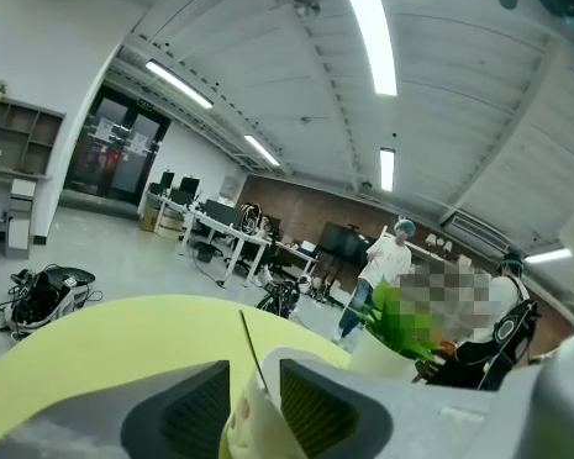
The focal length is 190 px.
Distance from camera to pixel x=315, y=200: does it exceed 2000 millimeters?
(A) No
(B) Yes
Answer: B
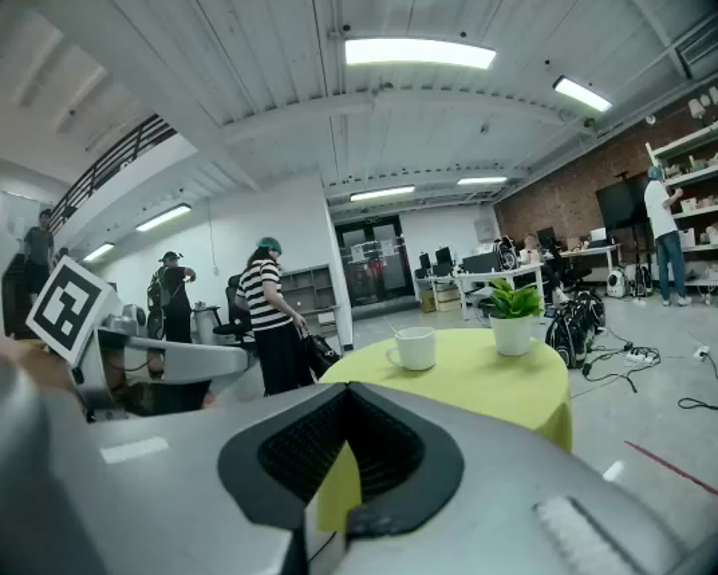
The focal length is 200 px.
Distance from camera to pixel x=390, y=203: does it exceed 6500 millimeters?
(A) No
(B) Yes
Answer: A
